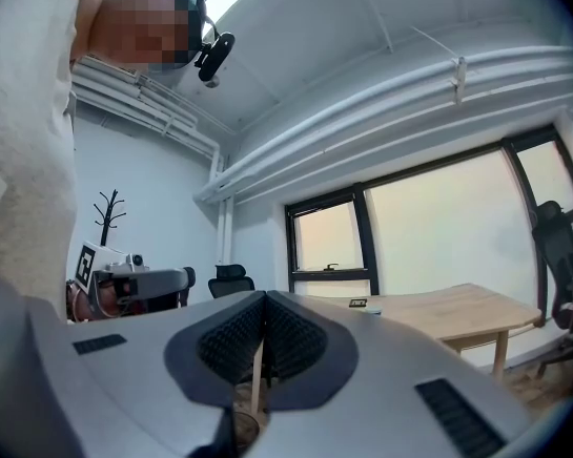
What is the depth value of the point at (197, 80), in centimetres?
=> 137.6 cm.
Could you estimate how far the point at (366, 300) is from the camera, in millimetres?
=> 1025 mm.
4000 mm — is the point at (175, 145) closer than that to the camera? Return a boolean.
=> True
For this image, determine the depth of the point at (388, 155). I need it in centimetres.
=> 118.5 cm.
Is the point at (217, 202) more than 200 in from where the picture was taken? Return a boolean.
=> False
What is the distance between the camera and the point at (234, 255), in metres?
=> 2.189 m.
